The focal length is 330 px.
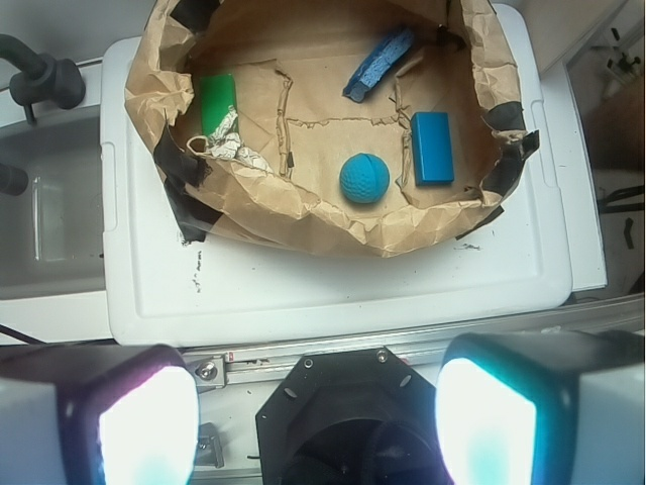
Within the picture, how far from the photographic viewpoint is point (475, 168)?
284mm

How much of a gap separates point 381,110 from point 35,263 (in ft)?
1.248

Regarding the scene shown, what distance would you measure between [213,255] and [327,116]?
16.5cm

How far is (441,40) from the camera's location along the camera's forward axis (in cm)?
29.5

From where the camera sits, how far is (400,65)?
0.302 metres

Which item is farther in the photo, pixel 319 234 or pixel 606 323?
pixel 606 323

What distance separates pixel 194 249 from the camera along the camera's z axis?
0.974ft

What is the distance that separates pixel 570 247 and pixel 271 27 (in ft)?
1.139

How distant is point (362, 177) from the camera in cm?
27.4

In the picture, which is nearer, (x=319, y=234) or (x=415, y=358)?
(x=319, y=234)

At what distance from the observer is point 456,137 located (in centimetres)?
29.3

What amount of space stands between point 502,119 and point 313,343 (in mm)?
218

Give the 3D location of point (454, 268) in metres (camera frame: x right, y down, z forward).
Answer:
(0.131, 0.018, 0.292)

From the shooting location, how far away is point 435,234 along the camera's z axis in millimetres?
195

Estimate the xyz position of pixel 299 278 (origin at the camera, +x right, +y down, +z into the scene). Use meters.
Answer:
(-0.007, 0.027, 0.293)

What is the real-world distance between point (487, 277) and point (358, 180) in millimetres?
144

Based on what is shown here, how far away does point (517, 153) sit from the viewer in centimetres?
18.7

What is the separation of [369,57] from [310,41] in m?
0.062

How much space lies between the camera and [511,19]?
29.9 cm

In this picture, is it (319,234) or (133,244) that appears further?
(133,244)

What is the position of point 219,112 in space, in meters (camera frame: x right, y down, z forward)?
(-0.078, -0.120, 0.294)
